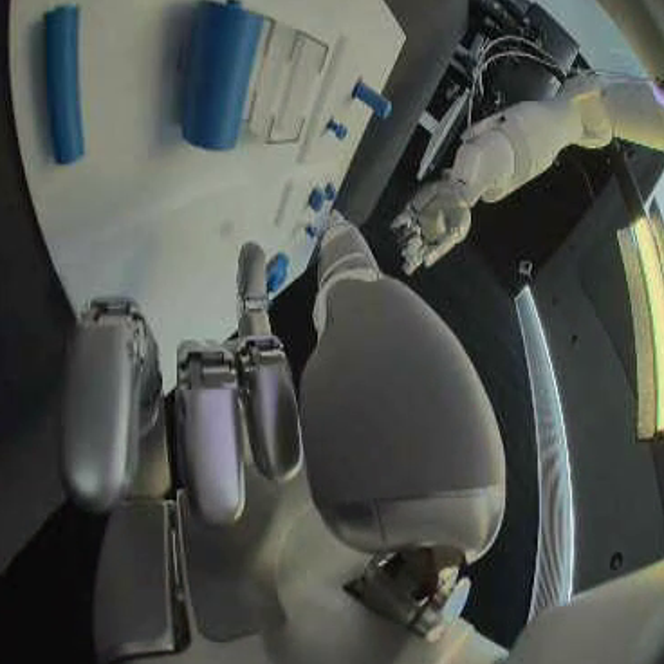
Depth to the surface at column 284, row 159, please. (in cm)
20.5
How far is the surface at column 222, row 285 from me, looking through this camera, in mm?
244
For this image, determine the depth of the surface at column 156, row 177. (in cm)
10.6
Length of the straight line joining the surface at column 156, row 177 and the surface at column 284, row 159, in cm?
12.9
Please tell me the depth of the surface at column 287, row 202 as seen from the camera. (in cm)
26.4
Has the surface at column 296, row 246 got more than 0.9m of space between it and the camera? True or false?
False
